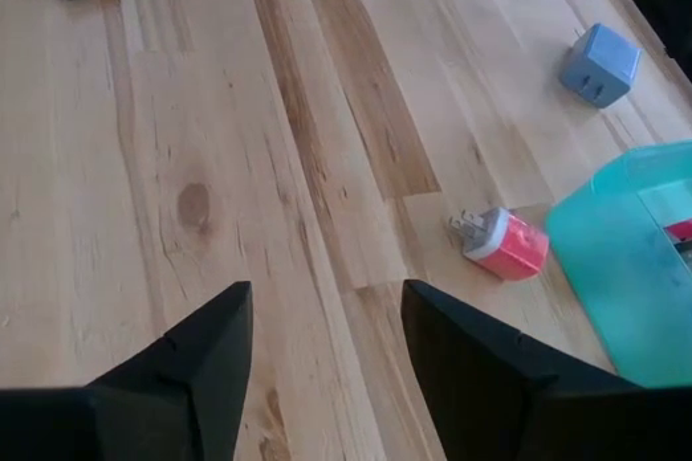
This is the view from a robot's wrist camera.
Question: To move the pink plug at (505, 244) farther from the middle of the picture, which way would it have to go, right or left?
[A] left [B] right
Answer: B

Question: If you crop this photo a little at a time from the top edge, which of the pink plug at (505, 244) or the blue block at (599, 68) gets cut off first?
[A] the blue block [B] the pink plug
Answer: A

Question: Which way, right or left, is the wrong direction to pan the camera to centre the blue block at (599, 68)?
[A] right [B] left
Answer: B

